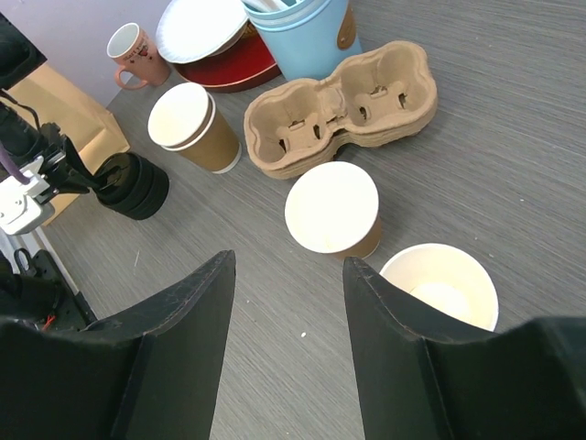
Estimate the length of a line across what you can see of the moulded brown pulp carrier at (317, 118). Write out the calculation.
True span ~ 20.9 cm
Opposite edges: (247, 143), (433, 77)
Span in the image = sqrt((433 - 247)**2 + (143 - 77)**2) = 197 px
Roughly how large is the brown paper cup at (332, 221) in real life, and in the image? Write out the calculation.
True span ~ 8.9 cm
Opposite edges: (330, 162), (334, 256)
Span in the image = sqrt((334 - 330)**2 + (256 - 162)**2) = 94 px
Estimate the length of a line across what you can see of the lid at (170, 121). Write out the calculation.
True span ~ 8.8 cm
Opposite edges: (152, 140), (203, 88)
Span in the image = sqrt((203 - 152)**2 + (140 - 88)**2) = 73 px
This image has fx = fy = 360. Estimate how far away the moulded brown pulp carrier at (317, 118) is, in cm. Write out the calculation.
Distance = focal length * true span / span in the image = 360 * 20.9 / 197 = 38.2 cm
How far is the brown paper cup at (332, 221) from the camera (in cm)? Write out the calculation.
Distance = focal length * true span / span in the image = 360 * 8.9 / 94 = 34.1 cm
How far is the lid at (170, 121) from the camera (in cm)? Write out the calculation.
Distance = focal length * true span / span in the image = 360 * 8.8 / 73 = 43.4 cm
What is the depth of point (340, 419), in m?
0.344
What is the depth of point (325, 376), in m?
0.363
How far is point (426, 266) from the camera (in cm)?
31.0
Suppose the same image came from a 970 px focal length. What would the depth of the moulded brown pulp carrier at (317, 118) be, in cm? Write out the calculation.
Distance = focal length * true span / span in the image = 970 * 20.9 / 197 = 102.9 cm
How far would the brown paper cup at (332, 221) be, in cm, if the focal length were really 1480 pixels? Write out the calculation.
Distance = focal length * true span / span in the image = 1480 * 8.9 / 94 = 140.1 cm
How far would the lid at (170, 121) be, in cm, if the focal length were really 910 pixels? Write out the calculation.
Distance = focal length * true span / span in the image = 910 * 8.8 / 73 = 109.7 cm
